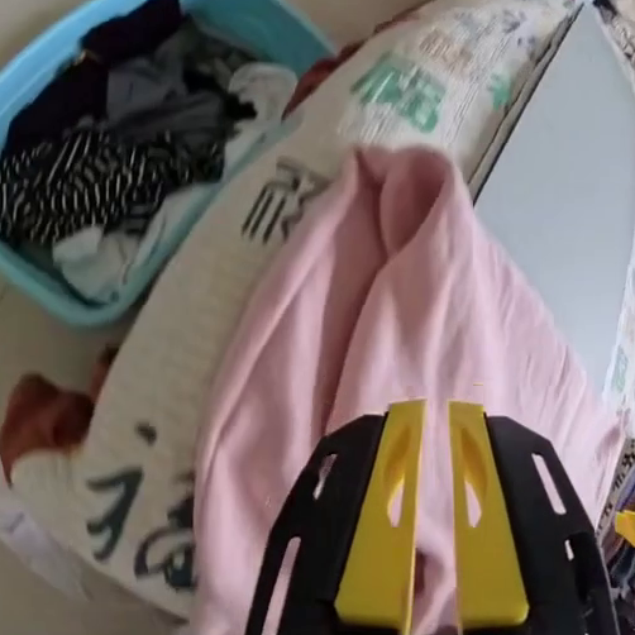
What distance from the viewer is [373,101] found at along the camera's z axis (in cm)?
32.9

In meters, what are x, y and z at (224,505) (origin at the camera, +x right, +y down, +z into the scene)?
(-0.075, 0.129, 0.236)

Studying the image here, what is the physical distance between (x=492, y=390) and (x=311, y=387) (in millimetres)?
203

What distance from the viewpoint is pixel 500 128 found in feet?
1.320

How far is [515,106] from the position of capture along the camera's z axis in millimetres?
426

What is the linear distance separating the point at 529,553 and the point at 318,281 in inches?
9.81

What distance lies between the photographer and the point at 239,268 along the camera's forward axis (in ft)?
0.964

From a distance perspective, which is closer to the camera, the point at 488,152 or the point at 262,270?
the point at 262,270

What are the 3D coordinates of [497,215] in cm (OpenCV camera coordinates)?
(20.3, -13.0, 38.2)

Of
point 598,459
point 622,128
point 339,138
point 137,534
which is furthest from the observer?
point 622,128

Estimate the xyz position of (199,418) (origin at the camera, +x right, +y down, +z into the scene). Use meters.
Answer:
(-0.094, 0.072, 0.267)

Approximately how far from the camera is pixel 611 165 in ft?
2.025

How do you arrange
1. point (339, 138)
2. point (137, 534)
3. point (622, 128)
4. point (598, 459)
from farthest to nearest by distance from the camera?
point (622, 128) → point (598, 459) → point (339, 138) → point (137, 534)

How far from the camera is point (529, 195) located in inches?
16.53

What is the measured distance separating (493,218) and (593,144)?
48.3 cm

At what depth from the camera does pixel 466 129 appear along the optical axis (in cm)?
37.5

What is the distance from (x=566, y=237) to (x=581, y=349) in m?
0.194

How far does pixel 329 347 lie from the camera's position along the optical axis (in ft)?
0.934

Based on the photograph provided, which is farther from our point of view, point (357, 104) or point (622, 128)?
point (622, 128)

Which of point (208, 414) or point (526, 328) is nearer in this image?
point (208, 414)

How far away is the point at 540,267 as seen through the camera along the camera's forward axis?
42.1 cm

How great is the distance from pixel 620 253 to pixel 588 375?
13.36 inches

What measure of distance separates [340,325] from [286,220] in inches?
3.96
